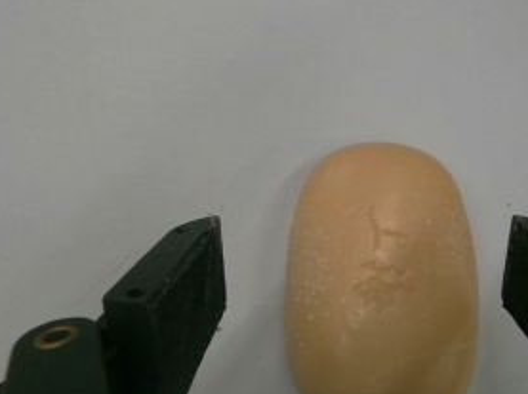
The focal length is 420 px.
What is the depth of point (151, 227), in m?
0.152
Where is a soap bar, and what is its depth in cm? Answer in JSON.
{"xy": [382, 261], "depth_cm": 12.0}
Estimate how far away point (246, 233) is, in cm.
15.1
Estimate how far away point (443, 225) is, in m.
0.127
